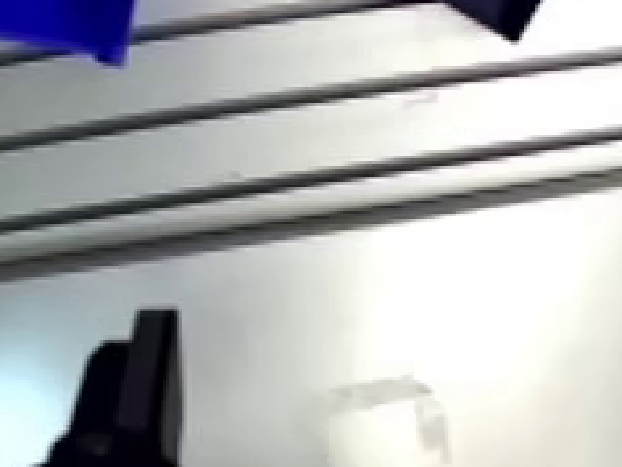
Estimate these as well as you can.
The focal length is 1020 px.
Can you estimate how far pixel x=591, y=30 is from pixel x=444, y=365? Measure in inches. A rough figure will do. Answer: ~9 inches
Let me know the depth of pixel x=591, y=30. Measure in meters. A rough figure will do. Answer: ~0.58 meters
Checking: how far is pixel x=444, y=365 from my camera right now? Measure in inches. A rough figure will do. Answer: ~25 inches
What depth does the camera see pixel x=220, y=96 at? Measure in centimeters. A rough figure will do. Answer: ~57 centimeters
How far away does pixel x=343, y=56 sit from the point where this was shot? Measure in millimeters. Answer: ~569 millimeters
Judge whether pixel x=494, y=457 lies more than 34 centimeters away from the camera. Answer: yes
